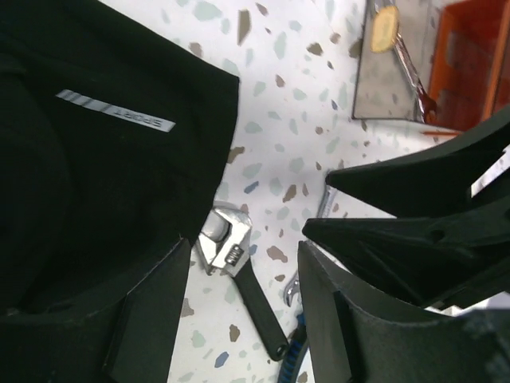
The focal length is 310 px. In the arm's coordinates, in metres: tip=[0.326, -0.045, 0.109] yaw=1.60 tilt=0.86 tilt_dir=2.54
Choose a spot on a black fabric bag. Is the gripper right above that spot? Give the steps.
Black fabric bag: pixel (117, 123)
Going straight down, the gripper lands at: (177, 210)
Offset right in the picture ≈ -0.034 m
Offset up in the picture ≈ 0.058 m
Picture right, in the arm's axes = (cos(yaw), sin(yaw)) = (cos(1.60), sin(1.60)) = (-0.029, 1.000)
Picture up, in the arm's axes = (-sin(yaw), cos(yaw)) = (-1.000, -0.029)
Move = offset right × picture right + offset up × picture up = -0.034 × (-0.029, 1.000) + 0.058 × (-1.000, -0.029) = (-0.057, -0.036) m
Target = tip + move = (0.326, -0.045) + (-0.057, -0.036) = (0.269, -0.081) m
Length of the move = √((-0.057)² + (-0.036)²) = 0.067 m
Lined up (within 0.02 m)? 0.067 ≥ 0.02, so no
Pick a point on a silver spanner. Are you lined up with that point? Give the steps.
Silver spanner: pixel (291, 290)
Going straight down, the gripper lands at: (177, 210)
Offset right in the picture ≈ 0.123 m
Offset up in the picture ≈ -0.105 m
Picture right, in the arm's axes = (cos(yaw), sin(yaw)) = (cos(1.60), sin(1.60)) = (-0.029, 1.000)
Picture up, in the arm's axes = (-sin(yaw), cos(yaw)) = (-1.000, -0.029)
Move = offset right × picture right + offset up × picture up = 0.123 × (-0.029, 1.000) + (-0.105) × (-1.000, -0.029) = (0.101, 0.126) m
Target = tip + move = (0.326, -0.045) + (0.101, 0.126) = (0.427, 0.081) m
Length of the move = √(0.101² + 0.126²) = 0.161 m
Lined up (within 0.02 m)? 0.161 ≥ 0.02, so no
